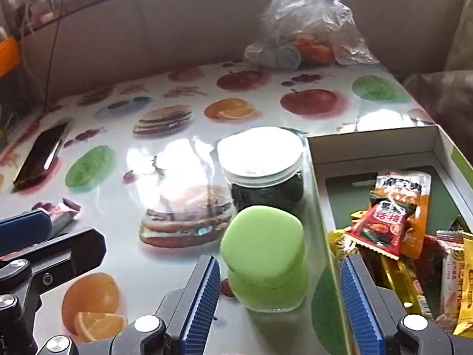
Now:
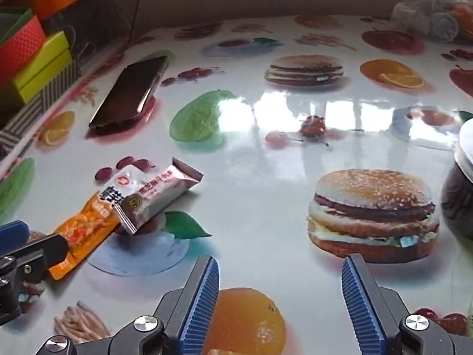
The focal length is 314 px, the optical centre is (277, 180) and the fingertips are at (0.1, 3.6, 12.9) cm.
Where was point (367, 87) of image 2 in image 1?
[204, 125]
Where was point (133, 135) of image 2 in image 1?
[42, 187]
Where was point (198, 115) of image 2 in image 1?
[84, 166]
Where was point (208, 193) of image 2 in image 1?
[85, 219]
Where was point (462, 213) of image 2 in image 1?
[242, 205]
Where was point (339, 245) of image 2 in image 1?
[156, 239]
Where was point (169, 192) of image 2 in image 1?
[59, 221]
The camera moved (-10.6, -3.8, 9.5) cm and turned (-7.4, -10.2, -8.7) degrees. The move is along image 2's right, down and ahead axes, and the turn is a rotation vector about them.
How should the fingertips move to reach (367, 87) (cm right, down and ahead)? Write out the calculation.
Same point in image 1: (204, 125)
Lens distortion: too large to triangulate
Estimated depth: about 32.2 cm
Right of the camera: about 9.8 cm
Down from the camera: about -10.2 cm
From the fingertips = (right, down, depth) - fingertips = (9.8, -10.2, 32.2) - (0.1, 3.6, 12.9) = (9.7, -13.8, 19.3) cm
Between the fingers? no
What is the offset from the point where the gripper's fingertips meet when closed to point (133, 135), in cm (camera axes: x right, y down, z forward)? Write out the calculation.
Same point in image 1: (42, 187)
Lens distortion: too large to triangulate
Estimated depth: about 31.2 cm
Right of the camera: about -15.6 cm
Down from the camera: about -4.9 cm
From the fingertips = (right, down, depth) - fingertips = (-15.6, -4.9, 31.2) - (0.1, 3.6, 12.9) = (-15.7, -8.5, 18.3) cm
Between the fingers? no
